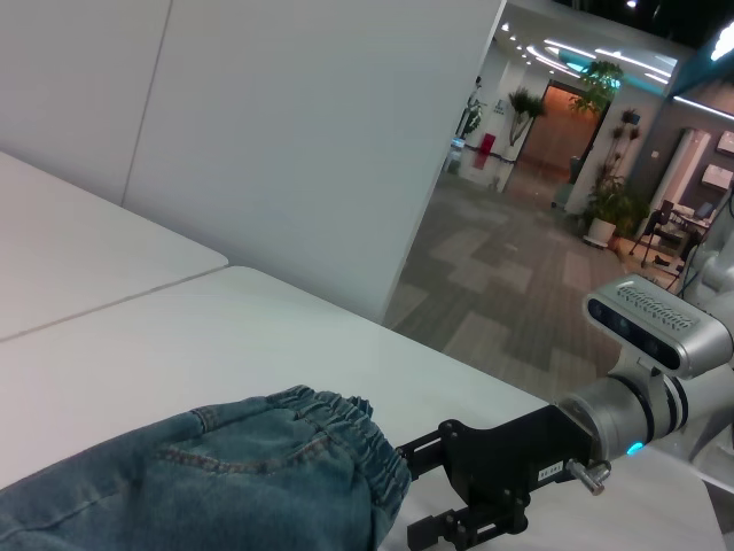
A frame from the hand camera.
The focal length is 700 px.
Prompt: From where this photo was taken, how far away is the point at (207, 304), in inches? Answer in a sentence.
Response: That's 28.5 in.

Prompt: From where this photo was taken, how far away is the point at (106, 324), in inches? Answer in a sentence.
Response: That's 24.1 in.

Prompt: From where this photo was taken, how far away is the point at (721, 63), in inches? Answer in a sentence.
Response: That's 175.9 in.

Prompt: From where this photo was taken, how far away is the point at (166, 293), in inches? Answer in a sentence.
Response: That's 28.2 in.

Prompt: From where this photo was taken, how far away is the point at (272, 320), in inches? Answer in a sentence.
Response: That's 29.2 in.

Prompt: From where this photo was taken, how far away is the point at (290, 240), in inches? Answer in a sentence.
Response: That's 35.5 in.

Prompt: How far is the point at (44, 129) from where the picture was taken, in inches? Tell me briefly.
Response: About 38.1 in from the camera.

